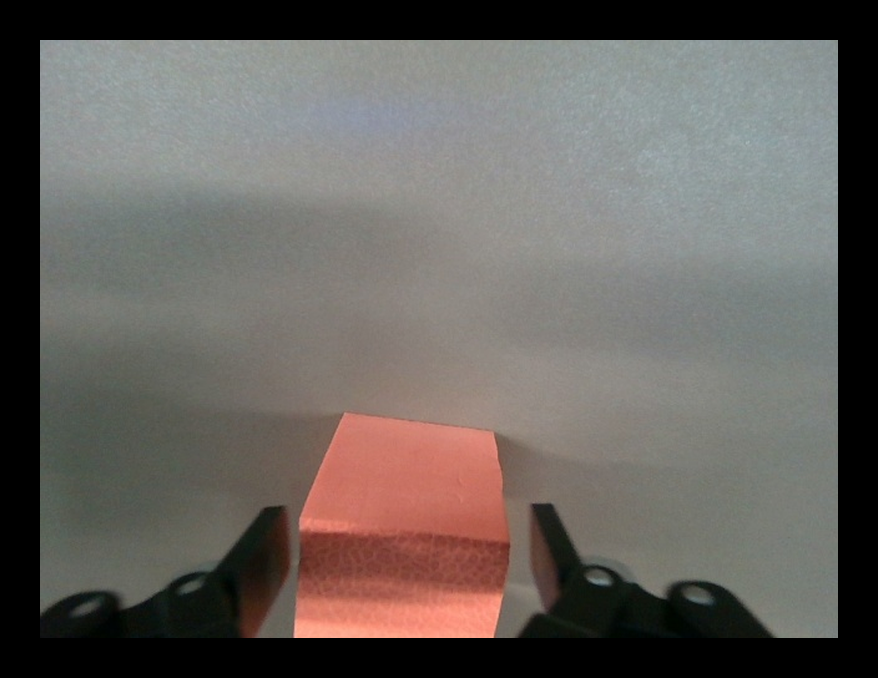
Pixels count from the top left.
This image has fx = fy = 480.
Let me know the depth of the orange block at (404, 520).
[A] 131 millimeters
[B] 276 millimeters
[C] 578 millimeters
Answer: A
